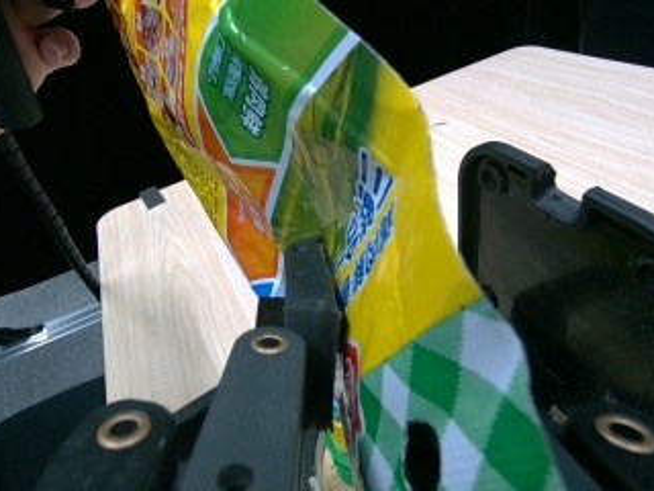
what's the real distance point (516,307) to point (242,131)
(Unit: mm)
Approx. 100 millimeters.
For my depth test, please say which of point (516,307) and point (13,375) is the farther object.
Point (13,375).
I want to know how far point (242,131) is from the camera. (Unit: mm)
Approx. 119 millimeters.
Compute the depth of point (191,262) in camera coordinates. (Unit: mm)
Approx. 380 millimeters.
Checking: how far is point (66,277) from my camera right now (mm)?
Approx. 1451 millimeters.
In this picture, how far from the camera is point (650,371) (mm)?
Approx. 103 millimeters.
What distance is point (650,123) from the camera at (mm)?
Approx. 411 millimeters.
